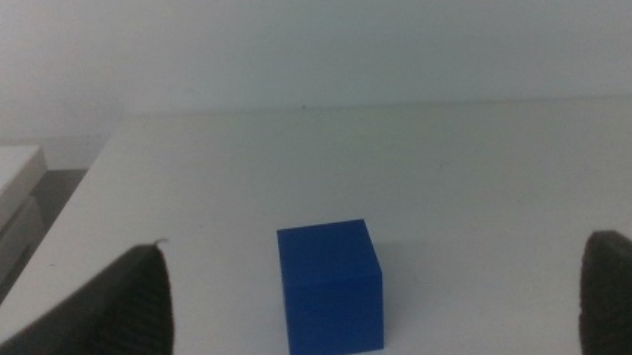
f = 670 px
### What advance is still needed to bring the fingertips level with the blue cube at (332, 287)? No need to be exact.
18 centimetres

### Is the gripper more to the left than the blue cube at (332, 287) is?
Nope

